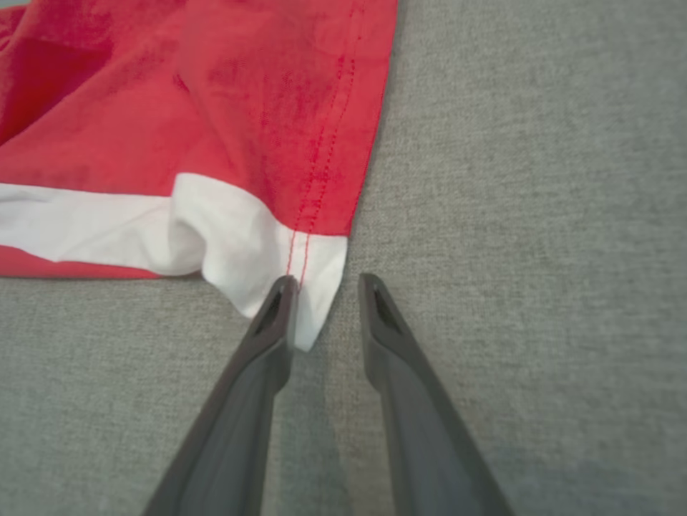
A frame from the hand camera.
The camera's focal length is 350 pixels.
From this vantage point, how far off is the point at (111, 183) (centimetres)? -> 13.2
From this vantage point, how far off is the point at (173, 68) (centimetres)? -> 14.7
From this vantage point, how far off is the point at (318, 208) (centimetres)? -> 10.3
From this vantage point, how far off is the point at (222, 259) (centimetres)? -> 9.2
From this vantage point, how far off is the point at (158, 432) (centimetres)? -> 9.7
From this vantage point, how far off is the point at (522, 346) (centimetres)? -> 8.0
